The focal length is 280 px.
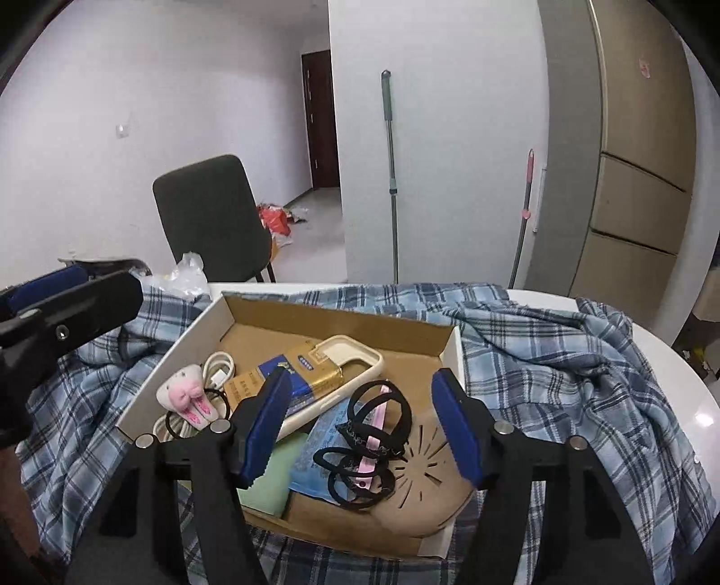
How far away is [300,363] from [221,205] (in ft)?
2.850

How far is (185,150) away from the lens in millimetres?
1539

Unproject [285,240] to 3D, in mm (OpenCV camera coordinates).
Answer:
(-670, -548, 2420)

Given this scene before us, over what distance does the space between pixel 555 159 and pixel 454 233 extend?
606 millimetres

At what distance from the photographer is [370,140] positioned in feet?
3.508

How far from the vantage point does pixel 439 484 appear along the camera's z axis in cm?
11.2

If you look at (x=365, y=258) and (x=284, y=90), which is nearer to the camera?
(x=365, y=258)

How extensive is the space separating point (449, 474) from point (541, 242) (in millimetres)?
1275

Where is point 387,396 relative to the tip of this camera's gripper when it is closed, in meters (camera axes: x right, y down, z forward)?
(0.017, 0.023, 0.035)

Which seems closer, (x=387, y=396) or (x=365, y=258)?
(x=387, y=396)

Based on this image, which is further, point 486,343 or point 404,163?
point 404,163

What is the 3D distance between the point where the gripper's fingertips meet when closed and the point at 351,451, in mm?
58

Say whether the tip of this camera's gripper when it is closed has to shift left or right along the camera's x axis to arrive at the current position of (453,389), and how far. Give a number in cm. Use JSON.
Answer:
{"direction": "right", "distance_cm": 3.4}

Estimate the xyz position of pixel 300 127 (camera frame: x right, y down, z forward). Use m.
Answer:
(-0.797, -2.390, 3.213)

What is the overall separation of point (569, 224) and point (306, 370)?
3.401 ft

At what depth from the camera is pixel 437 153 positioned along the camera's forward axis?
103.6cm

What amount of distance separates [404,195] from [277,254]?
1382 millimetres

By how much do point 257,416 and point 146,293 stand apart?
0.916 ft

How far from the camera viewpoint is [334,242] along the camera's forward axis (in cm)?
234.6

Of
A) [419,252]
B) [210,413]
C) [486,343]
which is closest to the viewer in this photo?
[210,413]

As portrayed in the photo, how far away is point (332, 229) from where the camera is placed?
8.538 ft

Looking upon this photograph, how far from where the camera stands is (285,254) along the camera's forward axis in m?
2.244

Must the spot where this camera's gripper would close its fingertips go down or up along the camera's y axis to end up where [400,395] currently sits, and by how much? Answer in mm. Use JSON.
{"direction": "down", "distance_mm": 23}

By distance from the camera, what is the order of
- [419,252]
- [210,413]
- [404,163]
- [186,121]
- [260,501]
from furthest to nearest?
[186,121], [419,252], [404,163], [210,413], [260,501]

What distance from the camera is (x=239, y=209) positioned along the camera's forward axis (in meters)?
0.912

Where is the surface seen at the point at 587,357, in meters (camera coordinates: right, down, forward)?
(0.212, 0.052, 0.188)

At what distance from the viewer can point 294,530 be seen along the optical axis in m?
0.129
